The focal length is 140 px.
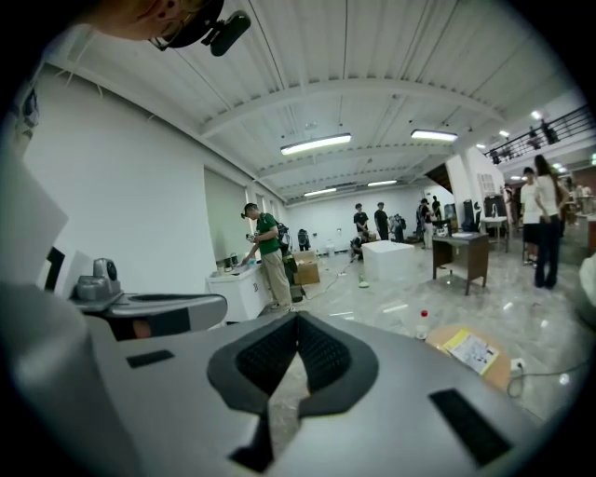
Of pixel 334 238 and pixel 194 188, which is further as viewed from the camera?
pixel 334 238

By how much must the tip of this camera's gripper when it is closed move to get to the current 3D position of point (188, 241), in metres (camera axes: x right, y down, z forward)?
(-1.274, -0.054, 1.274)

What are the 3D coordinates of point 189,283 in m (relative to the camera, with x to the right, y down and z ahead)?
(-1.216, 0.463, 1.291)

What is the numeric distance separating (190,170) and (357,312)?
2837 millimetres

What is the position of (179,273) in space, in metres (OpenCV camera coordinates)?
(-1.260, 0.331, 1.194)

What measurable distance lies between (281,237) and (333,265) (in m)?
2.560

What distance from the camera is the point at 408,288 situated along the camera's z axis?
1.859m

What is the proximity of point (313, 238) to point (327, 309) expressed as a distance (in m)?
3.688

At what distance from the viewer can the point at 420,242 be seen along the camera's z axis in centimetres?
433.8

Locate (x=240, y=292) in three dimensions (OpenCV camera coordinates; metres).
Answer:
(-0.668, 0.571, 1.481)

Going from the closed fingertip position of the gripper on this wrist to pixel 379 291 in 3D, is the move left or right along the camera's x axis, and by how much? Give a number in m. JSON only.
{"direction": "right", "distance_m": 1.301}

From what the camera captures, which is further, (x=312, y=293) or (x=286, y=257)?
(x=312, y=293)

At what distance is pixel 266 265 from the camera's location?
1.901 m

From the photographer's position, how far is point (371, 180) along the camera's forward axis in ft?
14.322

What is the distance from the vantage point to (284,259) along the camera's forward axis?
2083 mm

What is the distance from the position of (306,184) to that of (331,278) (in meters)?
3.258

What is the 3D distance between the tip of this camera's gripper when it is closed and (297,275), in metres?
2.845

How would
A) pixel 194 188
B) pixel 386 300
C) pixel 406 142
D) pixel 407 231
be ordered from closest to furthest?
1. pixel 194 188
2. pixel 386 300
3. pixel 406 142
4. pixel 407 231

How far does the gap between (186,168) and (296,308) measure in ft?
8.159

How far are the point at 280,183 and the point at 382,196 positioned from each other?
3.803 metres

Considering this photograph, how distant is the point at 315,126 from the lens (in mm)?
1524

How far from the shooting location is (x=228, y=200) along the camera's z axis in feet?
8.100

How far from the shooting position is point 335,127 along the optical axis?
6.574 feet

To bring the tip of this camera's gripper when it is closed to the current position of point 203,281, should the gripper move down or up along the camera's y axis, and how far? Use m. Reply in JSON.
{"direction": "down", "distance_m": 0.438}

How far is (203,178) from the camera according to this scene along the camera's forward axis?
5.494 feet

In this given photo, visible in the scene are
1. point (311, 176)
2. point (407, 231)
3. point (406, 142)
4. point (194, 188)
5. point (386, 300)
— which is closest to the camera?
point (194, 188)
